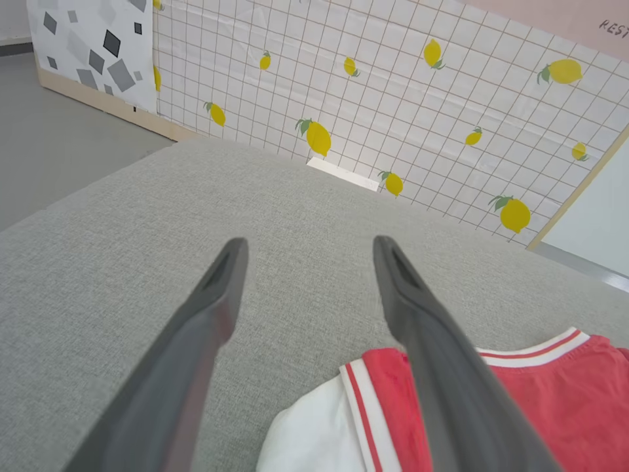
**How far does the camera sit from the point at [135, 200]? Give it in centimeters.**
31.7

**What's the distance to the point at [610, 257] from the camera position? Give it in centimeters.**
107.9

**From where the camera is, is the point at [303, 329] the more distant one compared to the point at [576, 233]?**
Nope

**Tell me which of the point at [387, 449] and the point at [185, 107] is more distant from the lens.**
point at [185, 107]

